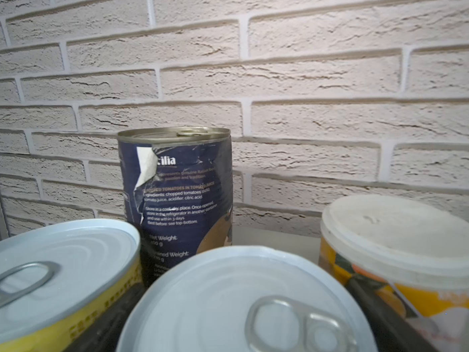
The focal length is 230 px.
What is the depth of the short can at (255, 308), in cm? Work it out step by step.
True size ≈ 7.6 cm
Edge pixels: (134, 308), (360, 308)
Size in pixels = 360 - 134 = 226 px
Depth = focal length × true size / size in pixels = 230 × 7.6 / 226 = 7.7 cm
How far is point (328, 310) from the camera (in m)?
0.08
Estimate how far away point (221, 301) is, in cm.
7.8
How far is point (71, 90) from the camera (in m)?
0.39
